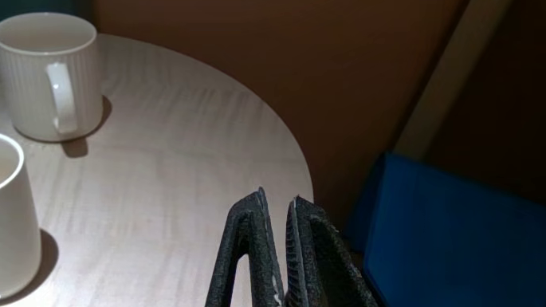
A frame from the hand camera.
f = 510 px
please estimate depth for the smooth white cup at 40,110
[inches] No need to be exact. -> 19
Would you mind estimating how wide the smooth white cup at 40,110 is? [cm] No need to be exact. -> 9
